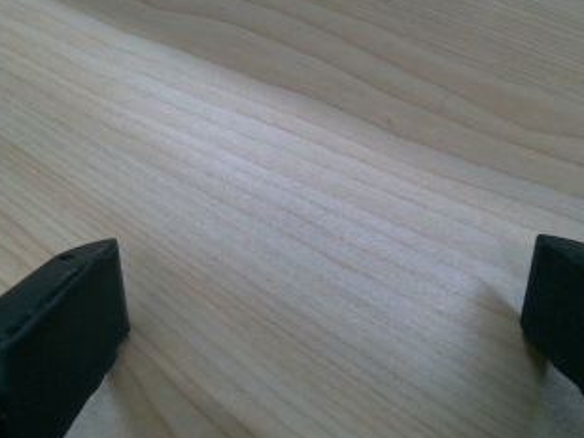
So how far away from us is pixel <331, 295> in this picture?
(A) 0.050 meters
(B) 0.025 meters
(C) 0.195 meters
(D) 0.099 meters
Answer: D
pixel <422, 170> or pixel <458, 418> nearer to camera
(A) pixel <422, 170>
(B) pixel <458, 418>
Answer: B
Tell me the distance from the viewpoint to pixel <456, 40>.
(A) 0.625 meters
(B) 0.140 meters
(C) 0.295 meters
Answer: B
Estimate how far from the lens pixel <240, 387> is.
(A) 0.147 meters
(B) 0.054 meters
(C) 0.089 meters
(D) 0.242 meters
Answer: C
